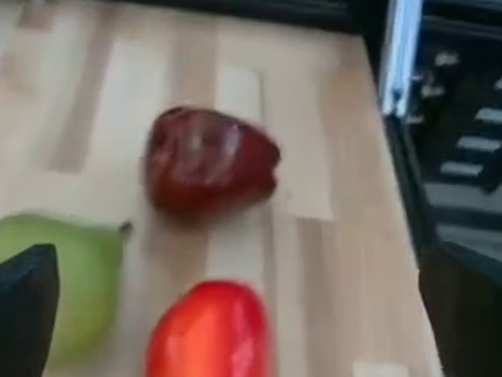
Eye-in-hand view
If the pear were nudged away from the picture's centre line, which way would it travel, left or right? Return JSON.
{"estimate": "left"}
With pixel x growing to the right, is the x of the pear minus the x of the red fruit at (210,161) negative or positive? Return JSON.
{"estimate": "negative"}
